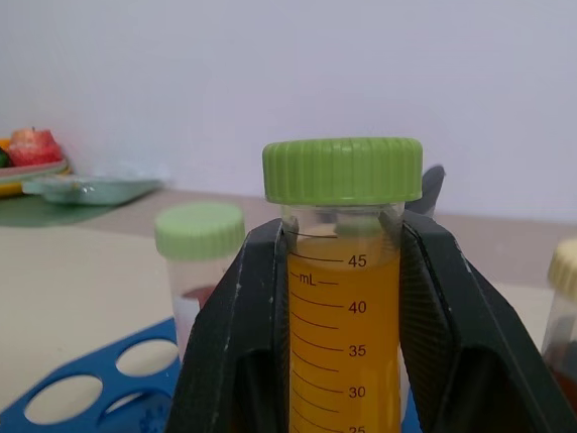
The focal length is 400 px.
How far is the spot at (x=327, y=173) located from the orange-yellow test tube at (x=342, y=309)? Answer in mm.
Around 29 millimetres
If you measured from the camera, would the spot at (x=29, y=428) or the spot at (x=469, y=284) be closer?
The spot at (x=469, y=284)
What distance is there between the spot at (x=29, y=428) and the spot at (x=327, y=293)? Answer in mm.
Around 145 millimetres
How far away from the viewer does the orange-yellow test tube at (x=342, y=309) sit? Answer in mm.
Around 82 millimetres
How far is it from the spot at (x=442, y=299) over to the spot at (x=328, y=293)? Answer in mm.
Around 25 millimetres
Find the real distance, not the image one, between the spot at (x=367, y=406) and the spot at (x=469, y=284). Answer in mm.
Around 39 millimetres
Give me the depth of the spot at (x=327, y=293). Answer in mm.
Around 82 millimetres
